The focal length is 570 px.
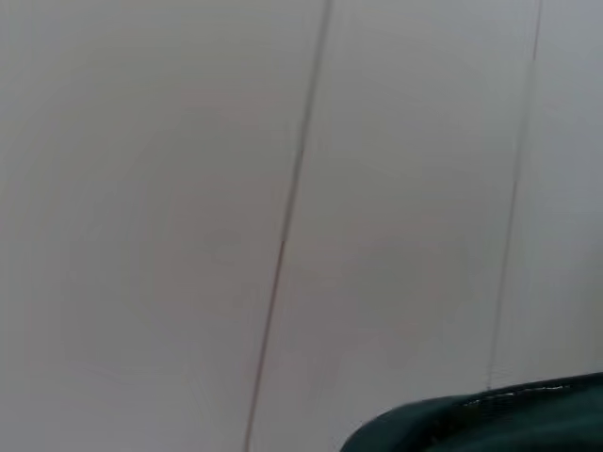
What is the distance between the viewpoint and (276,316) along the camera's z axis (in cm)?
53.8

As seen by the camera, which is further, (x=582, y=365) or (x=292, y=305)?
(x=582, y=365)

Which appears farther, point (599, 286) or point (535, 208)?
point (599, 286)

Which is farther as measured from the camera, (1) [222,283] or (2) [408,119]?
(2) [408,119]

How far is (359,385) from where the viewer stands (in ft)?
2.00

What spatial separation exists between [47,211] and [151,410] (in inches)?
7.01

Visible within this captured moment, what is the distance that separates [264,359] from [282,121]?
0.728 ft

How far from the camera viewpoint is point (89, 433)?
1.438ft

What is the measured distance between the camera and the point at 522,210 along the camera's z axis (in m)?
0.81

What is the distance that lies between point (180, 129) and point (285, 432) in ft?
0.98

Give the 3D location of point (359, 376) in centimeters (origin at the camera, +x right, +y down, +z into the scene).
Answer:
(6.8, 15.7, 61.0)

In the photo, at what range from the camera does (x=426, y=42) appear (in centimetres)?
66.8

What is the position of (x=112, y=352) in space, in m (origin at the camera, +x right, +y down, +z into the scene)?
(-0.141, 0.096, 0.446)

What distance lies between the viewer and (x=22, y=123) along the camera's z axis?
406mm

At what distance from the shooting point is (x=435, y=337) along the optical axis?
69.1 cm

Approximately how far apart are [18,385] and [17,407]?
0.01m

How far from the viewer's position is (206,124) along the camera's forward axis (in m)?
0.49
